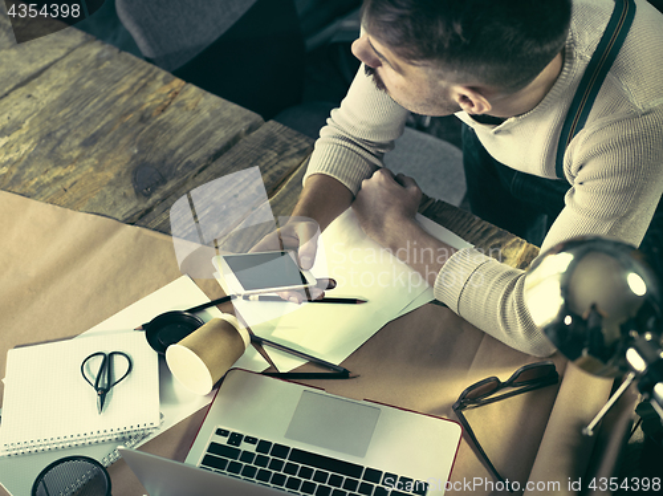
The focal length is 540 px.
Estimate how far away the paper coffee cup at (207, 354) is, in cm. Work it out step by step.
Opposite edges: (177, 381), (238, 320)
True span across the view: about 12.8 cm
Span in the image = sqrt((238 - 177)^2 + (381 - 320)^2) = 86 px
Depth = focal length * true span / span in the image = 540 * 12.8 / 86 = 80.4 cm
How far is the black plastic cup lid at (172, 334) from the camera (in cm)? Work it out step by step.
Opposite edges: (151, 347), (194, 314)
True span across the view: about 8.7 cm
Span in the image = sqrt((194 - 151)^2 + (347 - 314)^2) = 54 px
Depth = focal length * true span / span in the image = 540 * 8.7 / 54 = 87.0 cm
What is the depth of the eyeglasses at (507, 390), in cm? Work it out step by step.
Opposite edges: (549, 360), (499, 481)
True span across the view: about 19.1 cm
Span in the image = sqrt((549 - 499)^2 + (481 - 360)^2) = 131 px
Depth = focal length * true span / span in the image = 540 * 19.1 / 131 = 78.7 cm
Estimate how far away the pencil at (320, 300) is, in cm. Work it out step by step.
Opposite edges: (242, 297), (367, 301)
True span across the view: about 21.0 cm
Span in the image = sqrt((367 - 242)^2 + (301 - 297)^2) = 125 px
Depth = focal length * true span / span in the image = 540 * 21.0 / 125 = 90.7 cm
